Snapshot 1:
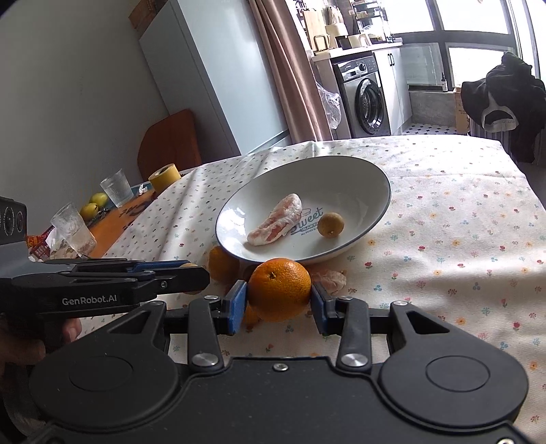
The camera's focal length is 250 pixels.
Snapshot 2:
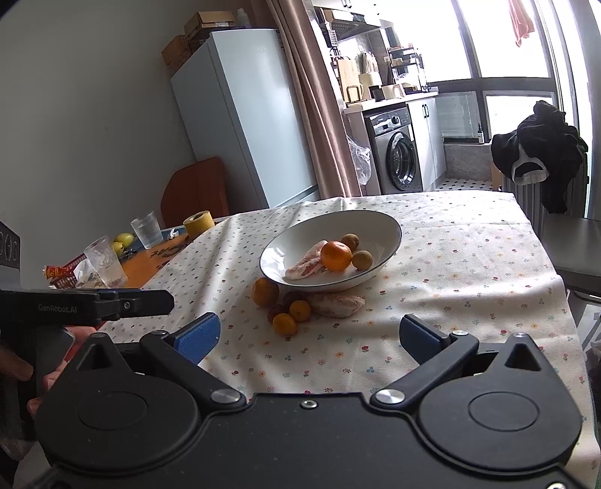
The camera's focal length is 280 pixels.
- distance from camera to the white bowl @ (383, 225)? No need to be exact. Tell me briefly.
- The depth of the white bowl @ (383, 225) is 16 in.
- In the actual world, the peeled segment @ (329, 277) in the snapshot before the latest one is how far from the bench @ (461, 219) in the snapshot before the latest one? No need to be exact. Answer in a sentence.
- The real-world distance between the peeled segment @ (329, 277) in the snapshot before the latest one and the bench @ (461, 219) in the snapshot before the latest one is approximately 6 in.
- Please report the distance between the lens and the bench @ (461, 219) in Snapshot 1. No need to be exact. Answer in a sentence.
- In camera coordinates, the bench @ (461, 219) in Snapshot 1 has a depth of 9 in.
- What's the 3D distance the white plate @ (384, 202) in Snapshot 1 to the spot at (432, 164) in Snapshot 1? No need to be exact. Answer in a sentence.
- The Euclidean distance from the white plate @ (384, 202) in Snapshot 1 to the spot at (432, 164) in Snapshot 1 measures 7 in.
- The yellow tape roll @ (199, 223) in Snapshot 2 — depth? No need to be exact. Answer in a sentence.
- The camera is separated from the yellow tape roll @ (199, 223) in Snapshot 2 by 28 in.
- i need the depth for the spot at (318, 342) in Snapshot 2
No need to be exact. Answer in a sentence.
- The range from the camera to the spot at (318, 342) in Snapshot 2 is 11 in.
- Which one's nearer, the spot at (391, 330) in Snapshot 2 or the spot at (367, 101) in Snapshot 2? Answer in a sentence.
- Of the spot at (391, 330) in Snapshot 2 and the spot at (367, 101) in Snapshot 2, the camera is closer to the spot at (391, 330) in Snapshot 2.
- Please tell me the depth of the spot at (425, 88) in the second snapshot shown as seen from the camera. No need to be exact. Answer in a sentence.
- Along the camera's viewing axis, the spot at (425, 88) in the second snapshot shown is 89 in out.
